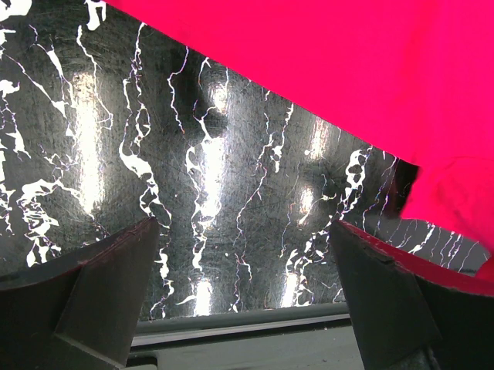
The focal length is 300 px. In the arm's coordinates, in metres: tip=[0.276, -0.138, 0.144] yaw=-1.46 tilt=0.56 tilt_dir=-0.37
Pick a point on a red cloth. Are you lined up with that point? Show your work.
Red cloth: at (398, 72)
Going straight down, the gripper lands at: (204, 156)
Gap right in the picture ~ 0.185 m
Gap up in the picture ~ 0.074 m
Picture right, in the arm's axes = (cos(yaw), sin(yaw)) = (cos(-1.46), sin(-1.46)) = (0.111, -0.994)
Picture up, in the arm's axes = (-sin(yaw), cos(yaw)) = (0.994, 0.111)
Move = gap right * picture right + gap up * picture up = 0.185 * (0.111, -0.994) + 0.074 * (0.994, 0.111) = (0.094, -0.176) m
Goal = tip + move = (0.276, -0.138) + (0.094, -0.176) = (0.370, -0.314) m
Length of the move = sqrt(0.094**2 + (-0.176)**2) = 0.200 m
Lined up (within 0.02 m)? 0.200 >= 0.02, so no
